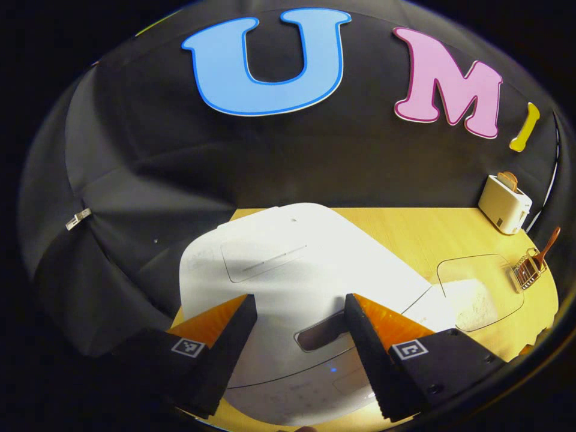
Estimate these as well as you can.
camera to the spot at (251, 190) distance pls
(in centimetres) 53.7
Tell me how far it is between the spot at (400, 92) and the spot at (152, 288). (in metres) 0.983
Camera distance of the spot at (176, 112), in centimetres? 32.8
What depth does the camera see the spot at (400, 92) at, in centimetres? 26.4
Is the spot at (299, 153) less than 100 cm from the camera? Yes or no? Yes
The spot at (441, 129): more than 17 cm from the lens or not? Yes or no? Yes
